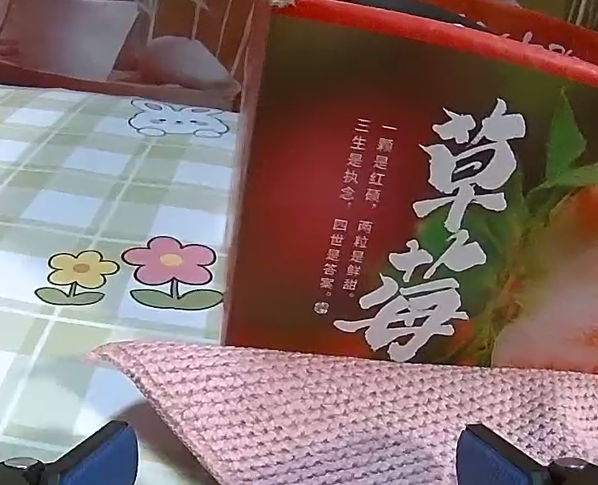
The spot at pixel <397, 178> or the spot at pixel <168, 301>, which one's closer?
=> the spot at pixel <397, 178>
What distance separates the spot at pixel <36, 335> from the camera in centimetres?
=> 20 cm
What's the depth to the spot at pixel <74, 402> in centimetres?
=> 18 cm
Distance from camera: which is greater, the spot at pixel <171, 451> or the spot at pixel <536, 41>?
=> the spot at pixel <536, 41>
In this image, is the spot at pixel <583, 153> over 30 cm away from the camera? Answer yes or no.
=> no
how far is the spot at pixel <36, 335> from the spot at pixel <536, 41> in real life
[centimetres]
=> 33 cm
